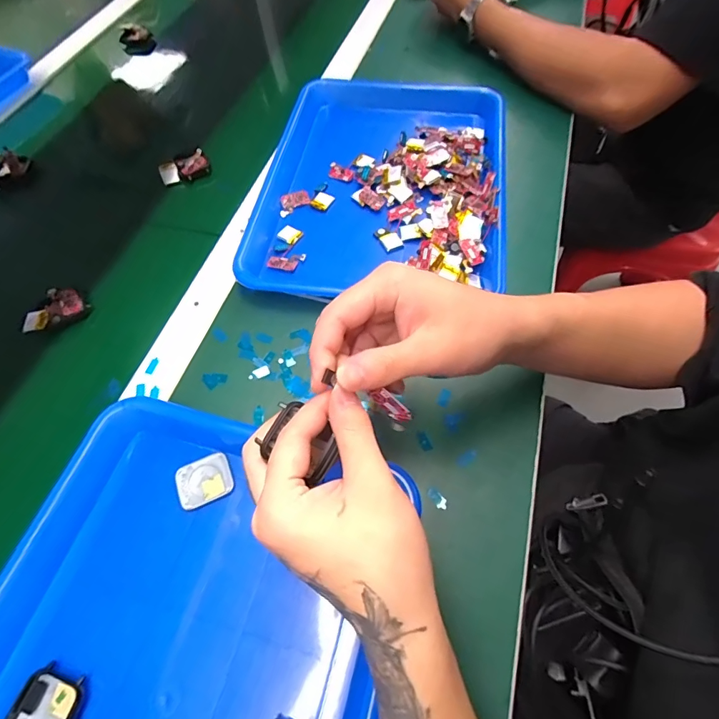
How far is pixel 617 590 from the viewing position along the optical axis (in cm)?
34.5

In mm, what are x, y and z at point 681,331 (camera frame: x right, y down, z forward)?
(239, -21, 309)

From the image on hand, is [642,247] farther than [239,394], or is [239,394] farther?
[642,247]

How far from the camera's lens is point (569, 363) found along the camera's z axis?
30.4 cm

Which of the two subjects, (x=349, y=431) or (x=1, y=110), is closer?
(x=349, y=431)

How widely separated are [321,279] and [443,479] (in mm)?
210

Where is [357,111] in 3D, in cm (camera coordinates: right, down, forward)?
(-0.2, -31.8, 53.1)

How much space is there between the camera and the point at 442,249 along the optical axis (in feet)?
1.32

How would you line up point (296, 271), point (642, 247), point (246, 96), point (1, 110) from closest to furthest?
point (296, 271)
point (1, 110)
point (642, 247)
point (246, 96)

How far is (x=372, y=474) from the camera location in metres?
0.21

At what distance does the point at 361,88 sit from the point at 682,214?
557mm

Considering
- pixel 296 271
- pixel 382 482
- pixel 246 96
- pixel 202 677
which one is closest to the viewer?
pixel 382 482

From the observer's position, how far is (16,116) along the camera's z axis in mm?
620

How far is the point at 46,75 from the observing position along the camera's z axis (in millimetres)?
601

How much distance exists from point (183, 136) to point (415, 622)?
1.39 m

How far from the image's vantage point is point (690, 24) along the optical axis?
16.77 inches

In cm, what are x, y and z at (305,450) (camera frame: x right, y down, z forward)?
(-2.8, 4.6, 22.0)

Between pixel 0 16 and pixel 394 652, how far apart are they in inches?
48.23

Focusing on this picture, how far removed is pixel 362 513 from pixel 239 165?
143.4 centimetres

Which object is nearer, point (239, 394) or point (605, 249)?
point (239, 394)

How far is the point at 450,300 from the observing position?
242mm

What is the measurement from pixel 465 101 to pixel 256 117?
1.02 meters

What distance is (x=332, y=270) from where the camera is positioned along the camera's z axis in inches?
16.20
